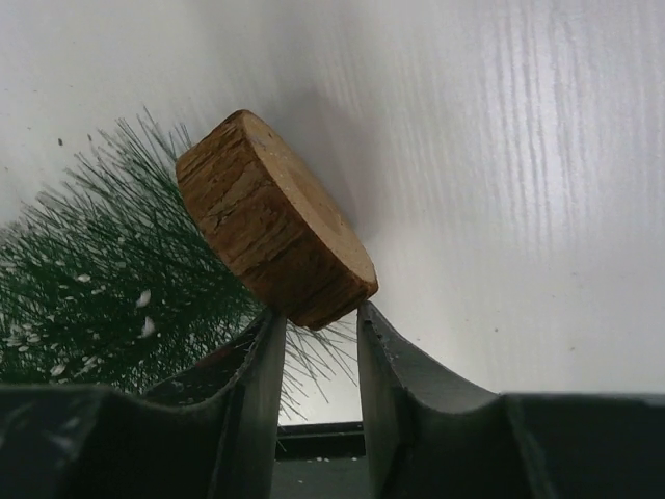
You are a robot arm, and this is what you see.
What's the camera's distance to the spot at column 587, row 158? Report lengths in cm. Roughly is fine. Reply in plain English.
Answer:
The distance between the lens and the spot at column 587, row 158 is 16 cm.
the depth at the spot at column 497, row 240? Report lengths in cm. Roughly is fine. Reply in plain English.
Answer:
The distance between the lens and the spot at column 497, row 240 is 18 cm.
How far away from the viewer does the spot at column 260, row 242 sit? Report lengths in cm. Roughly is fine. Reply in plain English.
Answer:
Seen from the camera, the spot at column 260, row 242 lies at a depth of 12 cm.
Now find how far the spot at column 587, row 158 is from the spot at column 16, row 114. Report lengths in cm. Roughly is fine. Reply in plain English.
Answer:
Straight-line distance, the spot at column 16, row 114 to the spot at column 587, row 158: 26 cm.
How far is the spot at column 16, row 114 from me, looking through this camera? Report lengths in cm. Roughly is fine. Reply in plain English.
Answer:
From where the picture was taken, the spot at column 16, row 114 is about 20 cm away.
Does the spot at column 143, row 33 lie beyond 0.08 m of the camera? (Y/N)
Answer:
Y.
